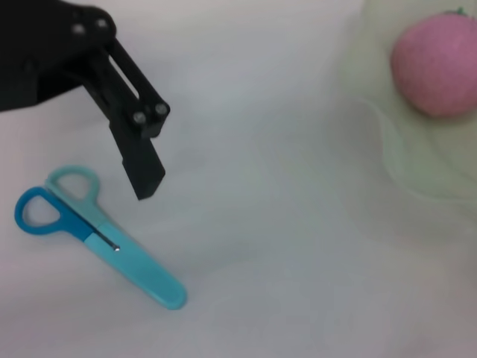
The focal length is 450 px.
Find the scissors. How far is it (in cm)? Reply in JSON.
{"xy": [96, 241], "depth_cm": 26.0}
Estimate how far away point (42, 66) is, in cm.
15.5
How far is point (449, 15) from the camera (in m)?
0.270
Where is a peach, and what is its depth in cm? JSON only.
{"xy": [439, 68], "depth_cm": 26.4}
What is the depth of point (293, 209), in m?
0.272
